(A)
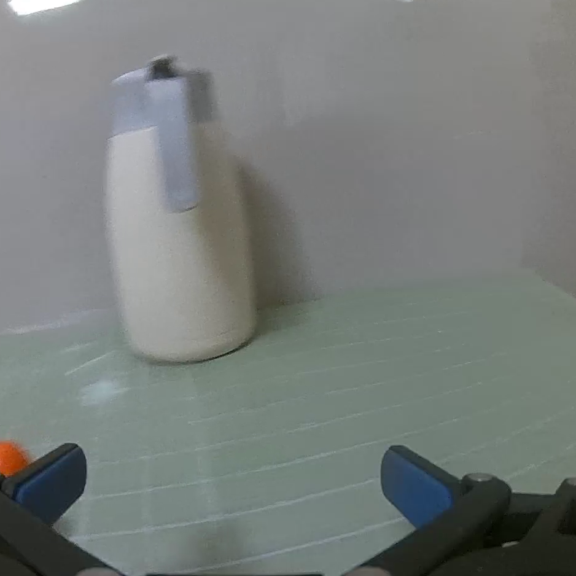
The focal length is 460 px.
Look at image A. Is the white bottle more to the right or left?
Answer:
left
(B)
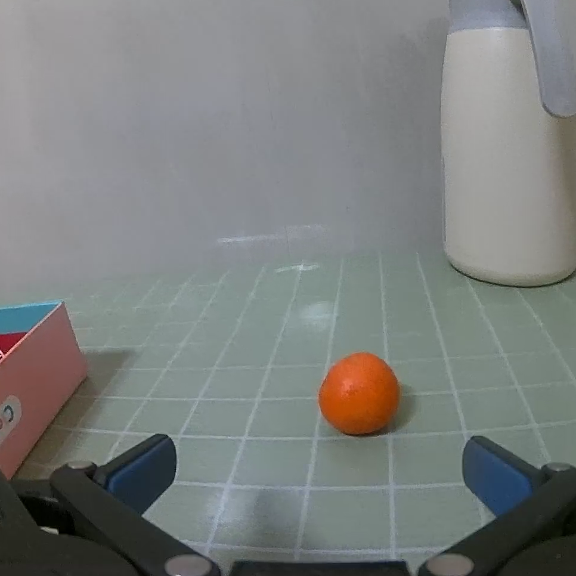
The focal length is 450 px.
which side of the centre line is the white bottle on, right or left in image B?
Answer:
right
